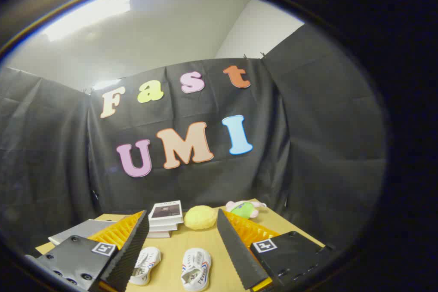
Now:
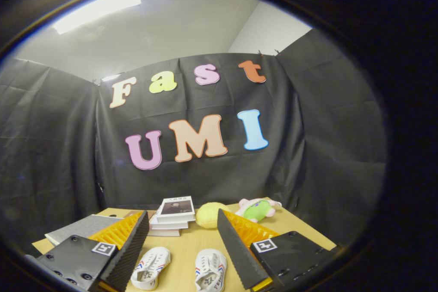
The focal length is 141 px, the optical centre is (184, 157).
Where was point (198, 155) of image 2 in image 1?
[185, 161]
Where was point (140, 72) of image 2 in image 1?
[128, 81]
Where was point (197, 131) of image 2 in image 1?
[184, 139]
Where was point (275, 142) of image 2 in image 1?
[259, 146]
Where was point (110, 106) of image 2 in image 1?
[101, 116]
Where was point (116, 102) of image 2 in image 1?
[106, 112]
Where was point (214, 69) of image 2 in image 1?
[199, 76]
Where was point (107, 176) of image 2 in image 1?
[101, 184]
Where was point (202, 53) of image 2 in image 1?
[188, 61]
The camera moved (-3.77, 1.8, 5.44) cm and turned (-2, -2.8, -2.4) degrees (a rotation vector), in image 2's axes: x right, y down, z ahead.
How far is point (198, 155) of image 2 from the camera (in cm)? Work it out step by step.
Match in image 1: (185, 161)
Lens distortion: small
Without the rotation = (185, 161) rotated by (2, 2.8, 2.4) degrees = (192, 156)
Shift in x = 192 − 198 = -6 px, too small to triangulate
Depth ≈ 97.9 cm
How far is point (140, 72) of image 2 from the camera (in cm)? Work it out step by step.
Match in image 1: (128, 81)
Lens distortion: too large to triangulate
Depth ≈ 110.8 cm
